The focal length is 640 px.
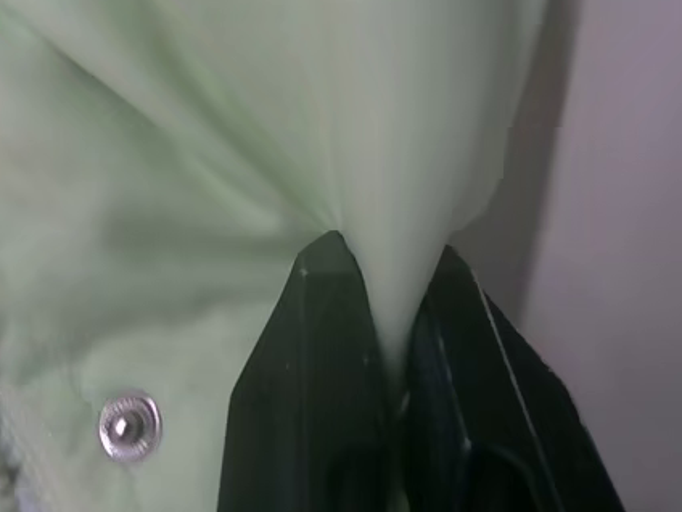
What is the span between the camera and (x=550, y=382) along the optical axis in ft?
0.24

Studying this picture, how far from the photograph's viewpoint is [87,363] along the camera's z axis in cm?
9.8

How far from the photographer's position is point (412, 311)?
0.247 feet

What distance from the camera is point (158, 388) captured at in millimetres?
97

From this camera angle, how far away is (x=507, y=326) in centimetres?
7.4

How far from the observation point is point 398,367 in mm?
73

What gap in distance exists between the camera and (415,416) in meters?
0.07

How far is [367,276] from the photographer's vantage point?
3.01 inches
